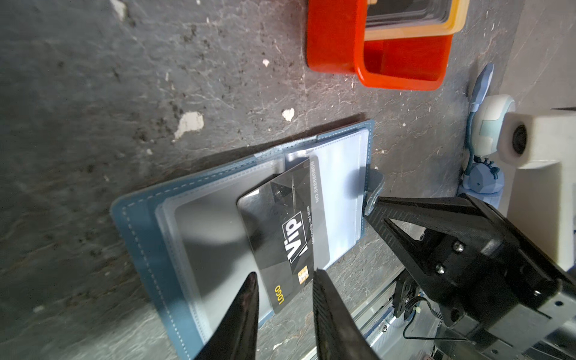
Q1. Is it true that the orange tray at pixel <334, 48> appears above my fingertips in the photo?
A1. yes

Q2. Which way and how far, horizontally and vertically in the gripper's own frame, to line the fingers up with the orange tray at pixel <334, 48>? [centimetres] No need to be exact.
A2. 2 centimetres to the right, then 9 centimetres up

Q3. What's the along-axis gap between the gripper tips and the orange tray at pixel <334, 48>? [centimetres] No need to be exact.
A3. 4 centimetres

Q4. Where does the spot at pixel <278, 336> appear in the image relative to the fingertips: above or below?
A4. below

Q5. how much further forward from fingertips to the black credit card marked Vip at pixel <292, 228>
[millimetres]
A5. 34 millimetres

